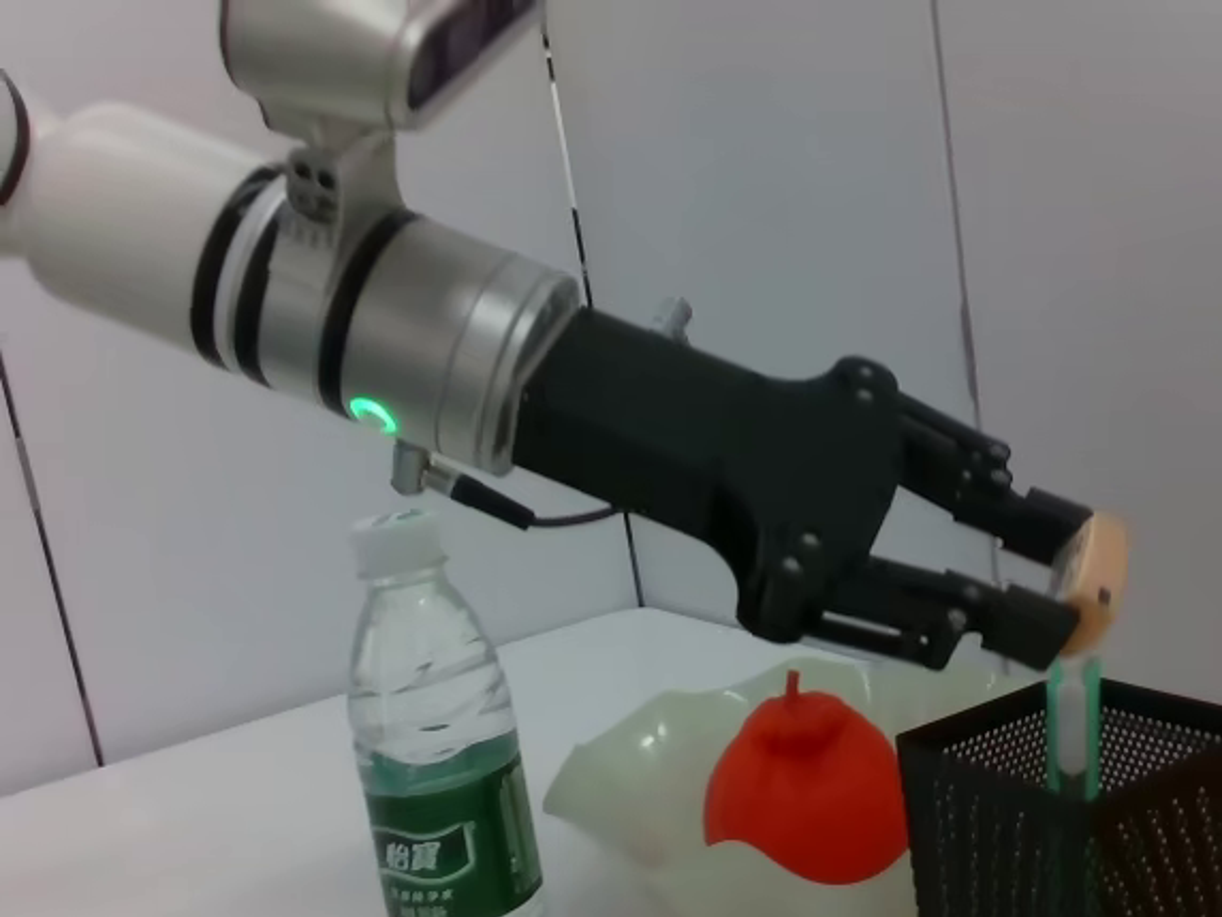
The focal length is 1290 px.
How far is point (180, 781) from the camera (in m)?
0.783
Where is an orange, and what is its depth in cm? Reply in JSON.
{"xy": [808, 781], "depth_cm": 50.4}
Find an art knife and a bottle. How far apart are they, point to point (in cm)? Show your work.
Art knife: at (1069, 727), depth ≈ 37.9 cm
Bottle: at (443, 804), depth ≈ 46.6 cm
Gap in the image plane ≈ 20.4 cm
Depth gap = 46.6 - 37.9 = 8.7 cm
Straight-line distance = sqrt(gap in the image plane^2 + depth gap^2) = sqrt(20.4^2 + 8.7^2) = 22.2 cm
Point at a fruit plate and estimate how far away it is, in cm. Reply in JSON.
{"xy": [639, 781], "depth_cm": 57.1}
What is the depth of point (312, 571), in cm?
91.0
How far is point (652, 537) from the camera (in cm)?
100.4
